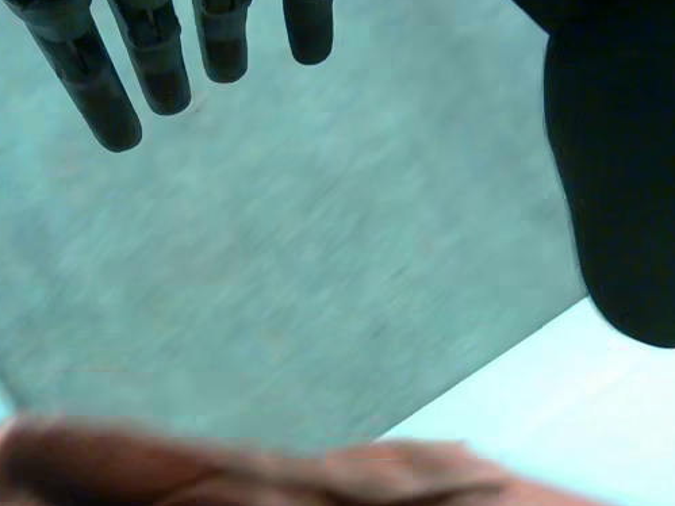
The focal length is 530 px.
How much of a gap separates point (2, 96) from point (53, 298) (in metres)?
0.213

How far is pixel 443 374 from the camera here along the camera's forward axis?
0.601m

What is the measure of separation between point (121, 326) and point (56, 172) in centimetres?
17.5

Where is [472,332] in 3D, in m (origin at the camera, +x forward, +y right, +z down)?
(0.604, 0.154, 0.090)

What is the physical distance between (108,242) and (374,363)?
315 mm

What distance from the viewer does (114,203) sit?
55.7 cm

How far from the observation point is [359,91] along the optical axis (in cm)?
58.6

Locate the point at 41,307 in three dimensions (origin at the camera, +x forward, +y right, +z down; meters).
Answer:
(0.550, -0.313, 0.058)

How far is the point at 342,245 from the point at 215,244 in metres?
0.138

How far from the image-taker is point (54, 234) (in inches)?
21.64

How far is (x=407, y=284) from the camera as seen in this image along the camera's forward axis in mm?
595

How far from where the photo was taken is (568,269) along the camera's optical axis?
61.6cm

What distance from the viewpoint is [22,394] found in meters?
0.550

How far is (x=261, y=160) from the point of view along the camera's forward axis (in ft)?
1.885

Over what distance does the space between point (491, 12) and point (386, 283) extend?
1.066 ft

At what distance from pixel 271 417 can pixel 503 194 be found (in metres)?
0.362

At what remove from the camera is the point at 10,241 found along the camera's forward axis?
54.4cm

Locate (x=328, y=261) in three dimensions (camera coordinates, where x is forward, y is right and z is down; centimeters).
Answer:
(58.5, -1.1, 1.0)
